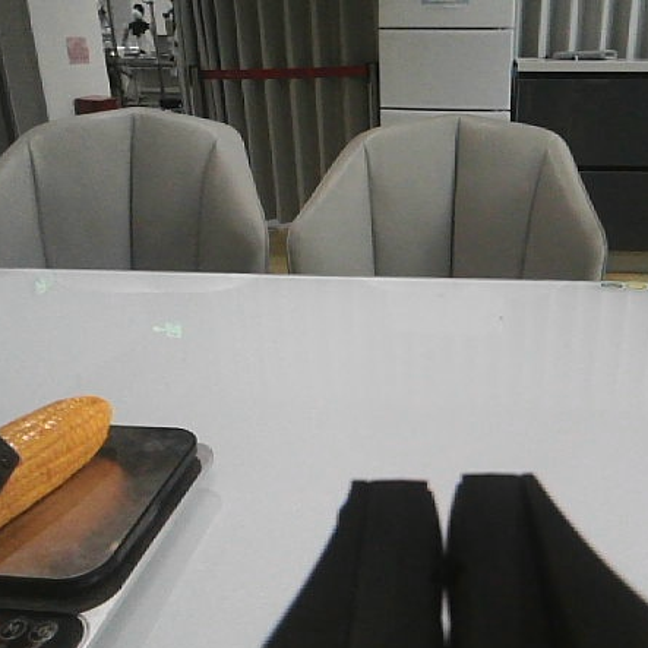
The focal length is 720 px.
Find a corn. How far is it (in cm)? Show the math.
Pixel: (56, 438)
Opposite edges: (2, 429), (48, 493)
Size in the image = sqrt((48 - 2)^2 + (493 - 429)^2) = 79 px
Physical size ≈ 4.2 cm
Distance from the camera = focal length * physical size / size in the image = 720 * 4.2 / 79 = 38.3 cm
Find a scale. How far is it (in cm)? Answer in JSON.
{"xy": [46, 581], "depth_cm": 33.8}
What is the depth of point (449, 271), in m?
1.20
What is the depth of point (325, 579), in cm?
8.7
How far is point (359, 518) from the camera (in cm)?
10.4
